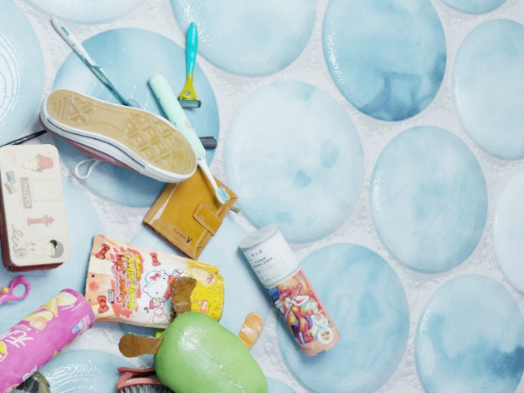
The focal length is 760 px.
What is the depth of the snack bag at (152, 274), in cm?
114.4
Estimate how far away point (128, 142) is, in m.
1.07
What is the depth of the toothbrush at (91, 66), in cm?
114.1
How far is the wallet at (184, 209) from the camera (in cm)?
119.0
